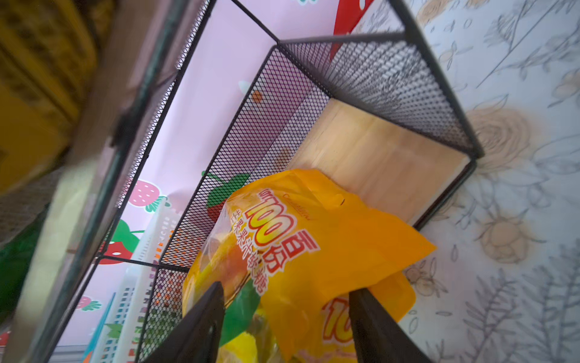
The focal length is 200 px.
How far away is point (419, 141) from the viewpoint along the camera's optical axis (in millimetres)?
137

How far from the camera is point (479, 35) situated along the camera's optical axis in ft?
0.477

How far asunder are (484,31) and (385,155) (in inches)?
4.14

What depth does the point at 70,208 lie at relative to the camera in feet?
0.206

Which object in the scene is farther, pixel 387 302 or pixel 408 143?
pixel 408 143

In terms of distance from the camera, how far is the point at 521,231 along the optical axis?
9.8cm

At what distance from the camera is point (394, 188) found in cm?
14.1

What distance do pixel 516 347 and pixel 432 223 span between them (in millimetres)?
58

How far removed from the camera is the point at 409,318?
0.394 ft

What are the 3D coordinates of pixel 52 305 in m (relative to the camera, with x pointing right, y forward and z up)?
(-0.085, 0.074, -0.044)

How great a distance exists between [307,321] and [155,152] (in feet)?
1.243

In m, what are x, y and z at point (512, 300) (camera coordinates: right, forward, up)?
(0.104, 0.093, -0.053)

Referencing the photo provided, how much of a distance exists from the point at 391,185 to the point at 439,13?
0.157 meters

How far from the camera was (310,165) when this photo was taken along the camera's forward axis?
219 mm

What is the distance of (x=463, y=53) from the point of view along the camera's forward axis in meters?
0.150

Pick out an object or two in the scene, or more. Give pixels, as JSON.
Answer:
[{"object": "yellow snack packet", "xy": [314, 235]}]

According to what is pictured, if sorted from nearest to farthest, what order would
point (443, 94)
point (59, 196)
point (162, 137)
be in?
point (59, 196) < point (443, 94) < point (162, 137)

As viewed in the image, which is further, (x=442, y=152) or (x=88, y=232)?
(x=442, y=152)
